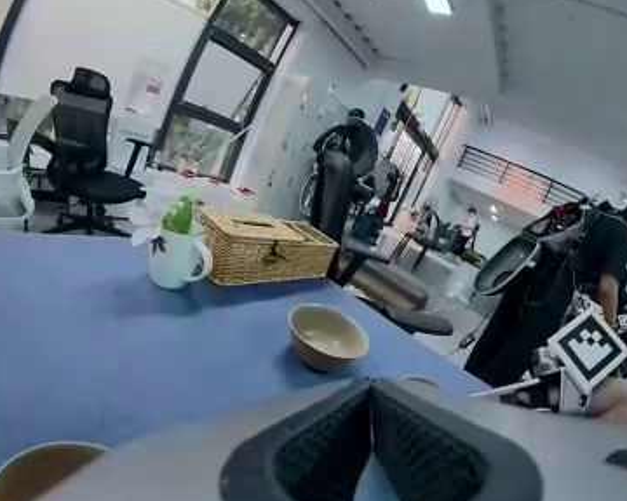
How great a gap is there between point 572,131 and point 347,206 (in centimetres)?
319.9

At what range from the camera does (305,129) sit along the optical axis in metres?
2.856

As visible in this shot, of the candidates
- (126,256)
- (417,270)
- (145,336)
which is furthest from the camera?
(417,270)

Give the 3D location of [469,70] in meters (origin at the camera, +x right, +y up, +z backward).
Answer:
(1.757, 2.182, -2.388)

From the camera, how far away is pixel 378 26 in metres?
2.536

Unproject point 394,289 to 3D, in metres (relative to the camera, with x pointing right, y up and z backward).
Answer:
(0.885, -0.441, -2.786)

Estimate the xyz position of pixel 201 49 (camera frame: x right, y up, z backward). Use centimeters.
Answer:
(-122.9, 202.8, -228.1)

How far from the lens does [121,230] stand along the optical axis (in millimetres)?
1905

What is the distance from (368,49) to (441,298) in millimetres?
3642

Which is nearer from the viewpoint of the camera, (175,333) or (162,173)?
(175,333)

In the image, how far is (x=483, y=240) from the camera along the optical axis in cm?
372.4

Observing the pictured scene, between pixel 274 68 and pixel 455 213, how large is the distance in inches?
139.47

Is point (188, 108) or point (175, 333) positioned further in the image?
point (188, 108)

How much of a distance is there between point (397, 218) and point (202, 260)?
4.716m

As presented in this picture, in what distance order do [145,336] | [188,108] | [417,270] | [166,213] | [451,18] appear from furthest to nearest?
[417,270]
[188,108]
[451,18]
[166,213]
[145,336]

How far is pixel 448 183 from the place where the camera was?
4.113 meters

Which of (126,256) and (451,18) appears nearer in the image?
(126,256)

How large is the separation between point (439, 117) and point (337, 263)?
4.747 meters

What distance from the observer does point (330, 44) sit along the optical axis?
283.7cm

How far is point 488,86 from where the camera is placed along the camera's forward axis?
7.692 ft

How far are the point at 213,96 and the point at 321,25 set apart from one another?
5.080 feet

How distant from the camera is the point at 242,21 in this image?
7.796 ft

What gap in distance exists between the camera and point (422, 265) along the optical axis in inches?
138.74
